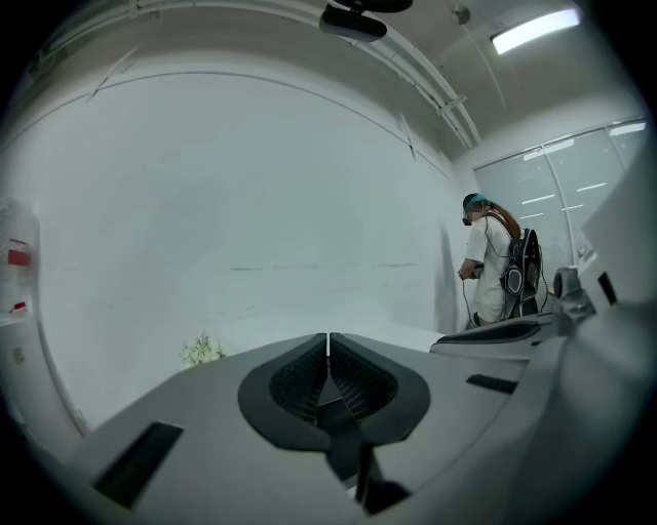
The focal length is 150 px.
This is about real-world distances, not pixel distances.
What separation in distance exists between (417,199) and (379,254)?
63.6 cm

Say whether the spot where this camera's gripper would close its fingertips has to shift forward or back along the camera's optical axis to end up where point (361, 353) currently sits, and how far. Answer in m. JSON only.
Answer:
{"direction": "back", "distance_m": 0.032}

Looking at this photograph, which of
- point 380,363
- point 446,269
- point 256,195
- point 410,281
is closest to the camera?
point 380,363

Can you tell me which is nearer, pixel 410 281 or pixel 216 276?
pixel 216 276

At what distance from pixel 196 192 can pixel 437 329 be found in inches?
65.13

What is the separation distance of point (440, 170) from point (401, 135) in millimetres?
730

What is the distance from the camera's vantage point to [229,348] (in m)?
0.425

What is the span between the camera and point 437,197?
1224 millimetres

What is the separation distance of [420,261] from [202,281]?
44.88 inches

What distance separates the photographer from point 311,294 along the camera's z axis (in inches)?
22.80

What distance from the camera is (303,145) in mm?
617

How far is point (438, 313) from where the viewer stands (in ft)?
3.390

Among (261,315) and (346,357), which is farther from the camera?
(261,315)

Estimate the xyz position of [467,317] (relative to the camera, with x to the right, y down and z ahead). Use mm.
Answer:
(1667, 678, 1428)

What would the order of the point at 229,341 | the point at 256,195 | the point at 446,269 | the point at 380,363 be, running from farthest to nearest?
the point at 446,269
the point at 256,195
the point at 229,341
the point at 380,363

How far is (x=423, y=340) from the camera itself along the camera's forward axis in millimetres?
500

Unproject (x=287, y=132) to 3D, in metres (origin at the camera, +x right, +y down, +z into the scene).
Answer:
(-0.187, -0.596, 0.587)

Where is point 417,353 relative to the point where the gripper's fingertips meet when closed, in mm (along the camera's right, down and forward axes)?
(42, -2, -38)

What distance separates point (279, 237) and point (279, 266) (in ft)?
0.340

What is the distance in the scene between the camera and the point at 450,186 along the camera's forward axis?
149.9 centimetres

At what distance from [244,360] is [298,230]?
1.771ft

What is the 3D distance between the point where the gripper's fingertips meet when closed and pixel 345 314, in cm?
56.3

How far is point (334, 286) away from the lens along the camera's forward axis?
62.6cm

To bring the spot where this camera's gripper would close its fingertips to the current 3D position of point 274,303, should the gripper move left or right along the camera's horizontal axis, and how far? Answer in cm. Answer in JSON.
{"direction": "left", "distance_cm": 19.4}

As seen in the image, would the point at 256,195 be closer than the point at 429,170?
Yes

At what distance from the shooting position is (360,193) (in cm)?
74.6

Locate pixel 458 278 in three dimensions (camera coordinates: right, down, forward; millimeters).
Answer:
(1304, 176, 1287)
